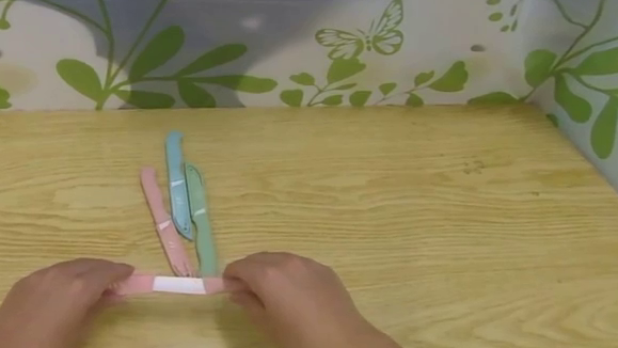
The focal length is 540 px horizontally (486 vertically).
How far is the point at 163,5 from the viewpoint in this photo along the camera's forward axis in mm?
544

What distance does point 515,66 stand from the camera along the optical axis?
2.515ft

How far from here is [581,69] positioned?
0.75m

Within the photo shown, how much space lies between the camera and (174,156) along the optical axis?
0.64m

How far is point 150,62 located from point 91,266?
0.30 meters

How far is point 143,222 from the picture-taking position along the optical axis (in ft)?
1.87

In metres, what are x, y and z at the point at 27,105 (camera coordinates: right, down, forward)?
(-0.360, -0.093, 0.638)

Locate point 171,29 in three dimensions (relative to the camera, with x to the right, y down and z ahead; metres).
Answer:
(-0.153, -0.181, 0.578)

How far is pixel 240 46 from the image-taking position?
62.8 centimetres

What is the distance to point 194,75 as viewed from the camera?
2.137 feet

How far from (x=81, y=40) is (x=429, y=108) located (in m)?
0.50

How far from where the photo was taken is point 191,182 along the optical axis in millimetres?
618

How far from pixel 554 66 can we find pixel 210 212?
505 millimetres

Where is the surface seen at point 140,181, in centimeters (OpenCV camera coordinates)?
(-19.1, 1.3, 60.5)

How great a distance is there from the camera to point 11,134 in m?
0.62
